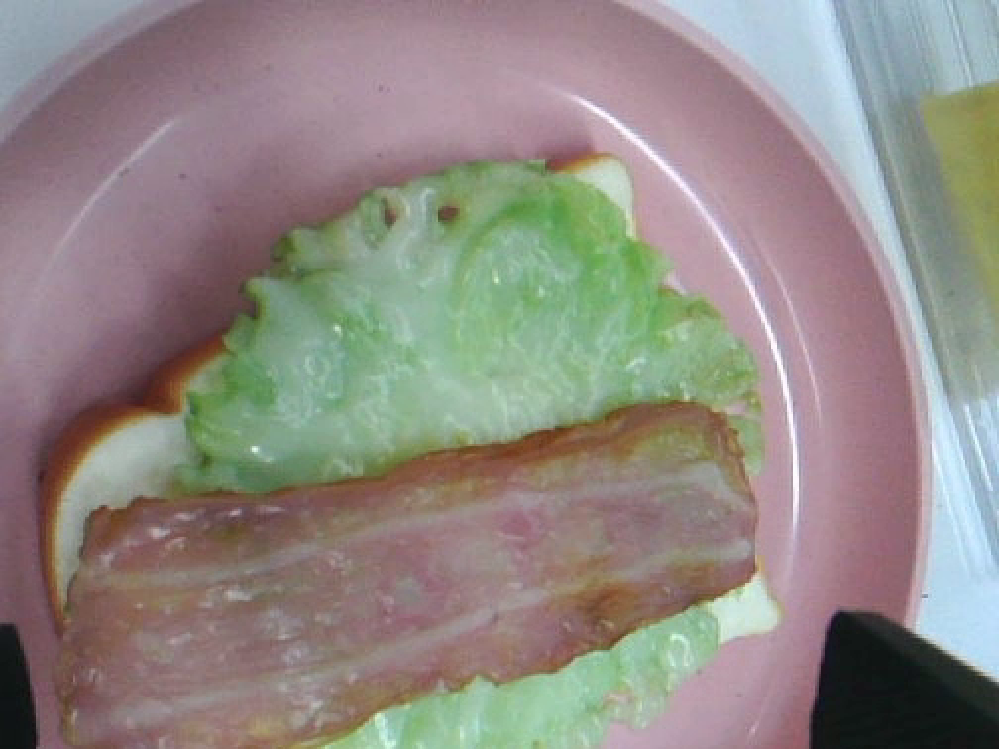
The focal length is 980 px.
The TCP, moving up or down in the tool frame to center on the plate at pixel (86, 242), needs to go 4cm up.
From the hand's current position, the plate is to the left.
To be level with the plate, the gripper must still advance 7cm.
